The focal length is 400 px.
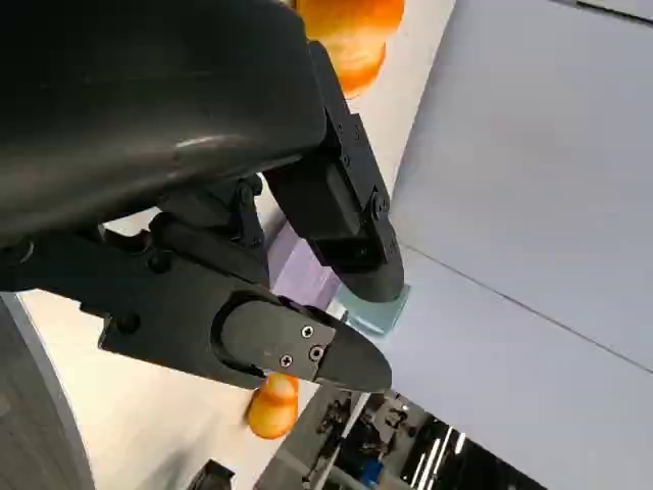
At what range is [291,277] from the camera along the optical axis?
38.9 cm

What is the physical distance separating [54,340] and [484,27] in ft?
1.791

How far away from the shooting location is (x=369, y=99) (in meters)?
0.384

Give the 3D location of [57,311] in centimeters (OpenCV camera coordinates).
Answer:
(-11.0, 2.6, 16.0)

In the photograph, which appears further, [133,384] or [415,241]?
[415,241]

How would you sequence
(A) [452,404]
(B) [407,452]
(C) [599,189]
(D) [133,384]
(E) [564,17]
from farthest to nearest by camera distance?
1. (B) [407,452]
2. (A) [452,404]
3. (C) [599,189]
4. (E) [564,17]
5. (D) [133,384]

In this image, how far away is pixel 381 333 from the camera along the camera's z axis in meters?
0.610

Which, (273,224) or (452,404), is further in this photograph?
(452,404)

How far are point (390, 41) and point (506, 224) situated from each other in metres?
0.345

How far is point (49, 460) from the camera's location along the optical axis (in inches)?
48.19

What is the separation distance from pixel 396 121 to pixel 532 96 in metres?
0.171

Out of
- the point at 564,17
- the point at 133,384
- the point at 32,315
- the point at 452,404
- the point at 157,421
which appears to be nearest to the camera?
the point at 32,315

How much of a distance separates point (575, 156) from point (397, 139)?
22.6 cm

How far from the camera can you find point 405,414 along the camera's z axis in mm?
4477

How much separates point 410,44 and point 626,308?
461 mm

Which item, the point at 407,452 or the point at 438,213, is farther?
the point at 407,452

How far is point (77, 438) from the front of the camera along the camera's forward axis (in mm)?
212

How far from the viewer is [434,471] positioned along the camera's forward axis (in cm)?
421.4

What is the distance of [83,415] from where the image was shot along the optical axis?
20.2cm

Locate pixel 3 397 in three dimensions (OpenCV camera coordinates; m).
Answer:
(-0.815, 0.377, 0.986)

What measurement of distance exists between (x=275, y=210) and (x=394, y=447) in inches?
187.90

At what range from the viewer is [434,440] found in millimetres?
4345

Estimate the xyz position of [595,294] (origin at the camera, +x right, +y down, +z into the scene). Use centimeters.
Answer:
(37.4, 6.8, 56.6)
